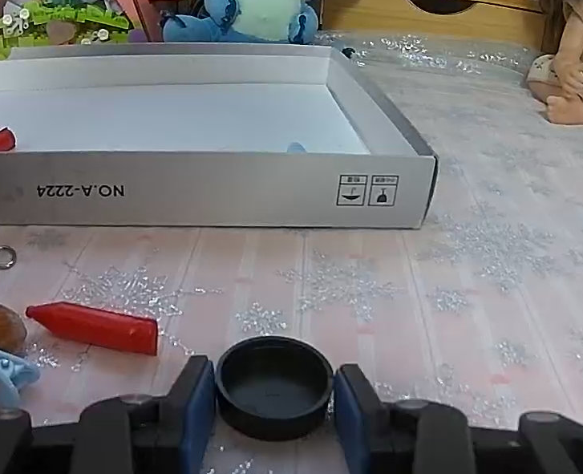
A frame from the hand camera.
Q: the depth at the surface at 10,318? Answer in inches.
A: 6.7 in
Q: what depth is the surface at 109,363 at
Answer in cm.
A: 17.7 cm
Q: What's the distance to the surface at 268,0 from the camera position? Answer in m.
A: 0.470 m
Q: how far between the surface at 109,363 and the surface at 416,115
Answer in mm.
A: 312 mm
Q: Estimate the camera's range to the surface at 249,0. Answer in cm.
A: 46.8 cm
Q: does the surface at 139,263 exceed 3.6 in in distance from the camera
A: yes
